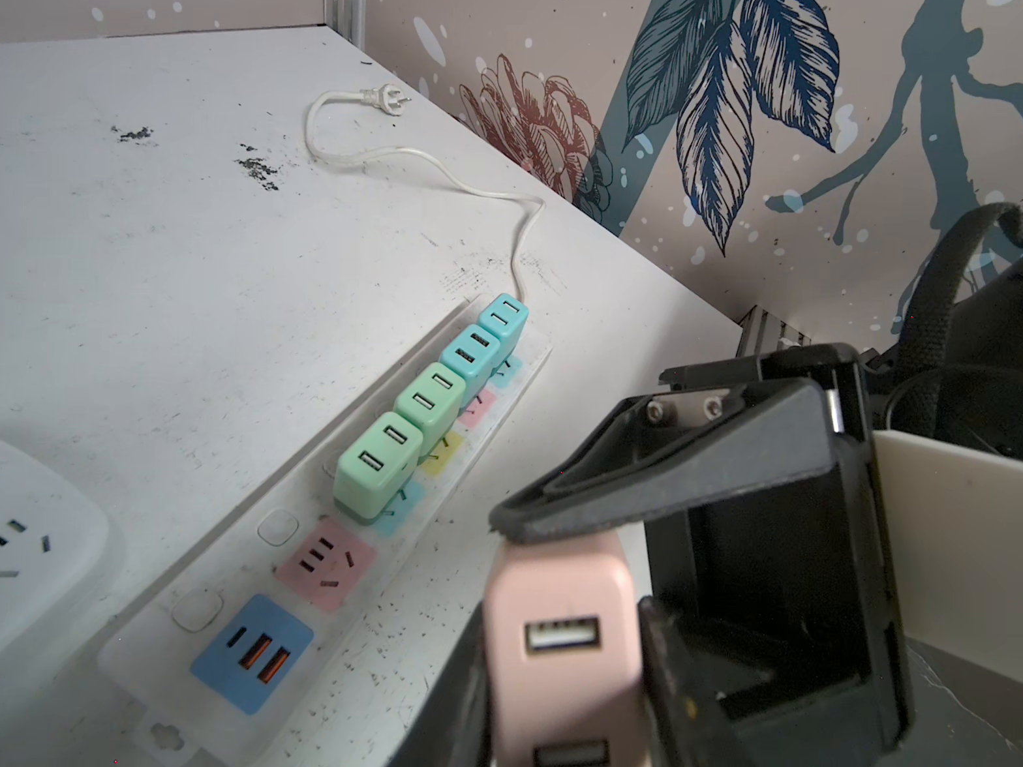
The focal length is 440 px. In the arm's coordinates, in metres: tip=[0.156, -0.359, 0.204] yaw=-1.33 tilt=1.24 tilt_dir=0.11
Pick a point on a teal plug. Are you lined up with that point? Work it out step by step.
Teal plug: at (505, 314)
Where the gripper would land if it went straight down: (562, 623)
Error right in the picture ≈ 0.002 m
Error up in the picture ≈ 0.216 m
Picture right, in the arm's axes = (cos(yaw), sin(yaw)) = (cos(-1.33), sin(-1.33)) = (0.238, -0.971)
Picture up, in the arm's axes = (-sin(yaw), cos(yaw)) = (0.971, 0.238)
Move = error right × picture right + error up × picture up = 0.002 × (0.238, -0.971) + 0.216 × (0.971, 0.238) = (0.210, 0.049) m
Target = tip + move = (0.156, -0.359) + (0.210, 0.049) = (0.366, -0.310) m
Distance to move = √(0.210² + 0.049²) = 0.216 m
Lined up (within 0.02 m)? 0.216 ≥ 0.02, so no
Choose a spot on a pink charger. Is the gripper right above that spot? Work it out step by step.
Pink charger: at (558, 610)
Where the gripper would land if it went straight down: (562, 623)
Error right in the picture ≈ -0.009 m
Error up in the picture ≈ -0.005 m (measured in the arm's xy plane; from this camera angle, the point appears above the landing spot)
Picture right, in the arm's axes = (cos(yaw), sin(yaw)) = (cos(-1.33), sin(-1.33)) = (0.238, -0.971)
Picture up, in the arm's axes = (-sin(yaw), cos(yaw)) = (0.971, 0.238)
Move = error right × picture right + error up × picture up = -0.009 × (0.238, -0.971) + (-0.005) × (0.971, 0.238) = (-0.007, 0.008) m
Target = tip + move = (0.156, -0.359) + (-0.007, 0.008) = (0.149, -0.351) m
Distance to move = √((-0.007)² + 0.008²) = 0.011 m
Lined up (within 0.02 m)? 0.011 < 0.02, so yes
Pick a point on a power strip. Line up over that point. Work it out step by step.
Power strip: at (236, 594)
Where the gripper would land if it went straight down: (562, 623)
Error right in the picture ≈ -0.100 m
Error up in the picture ≈ 0.042 m
Picture right, in the arm's axes = (cos(yaw), sin(yaw)) = (cos(-1.33), sin(-1.33)) = (0.238, -0.971)
Picture up, in the arm's axes = (-sin(yaw), cos(yaw)) = (0.971, 0.238)
Move = error right × picture right + error up × picture up = -0.100 × (0.238, -0.971) + 0.042 × (0.971, 0.238) = (0.017, 0.107) m
Target = tip + move = (0.156, -0.359) + (0.017, 0.107) = (0.173, -0.252) m
Distance to move = √(0.017² + 0.107²) = 0.108 m
Lined up to begin with (within 0.02 m)? 0.108 ≥ 0.02, so no
